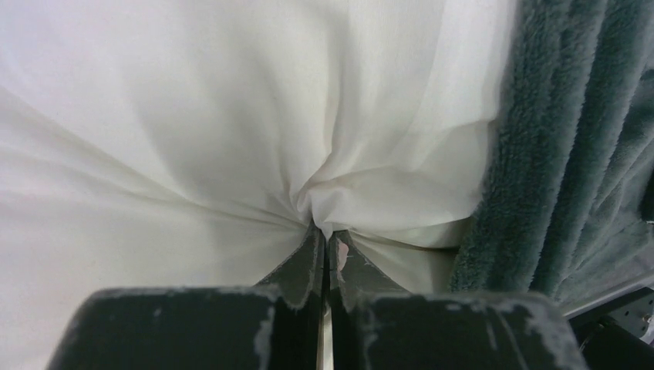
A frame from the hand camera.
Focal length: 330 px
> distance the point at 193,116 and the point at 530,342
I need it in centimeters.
~11.8 cm
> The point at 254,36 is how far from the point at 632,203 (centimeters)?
~39.0 cm
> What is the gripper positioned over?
wrinkled white cloth
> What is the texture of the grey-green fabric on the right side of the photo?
soft and fuzzy
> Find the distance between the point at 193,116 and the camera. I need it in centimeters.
~11.8 cm
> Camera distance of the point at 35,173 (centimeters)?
~12.2 cm
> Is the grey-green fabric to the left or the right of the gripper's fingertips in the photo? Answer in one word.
right
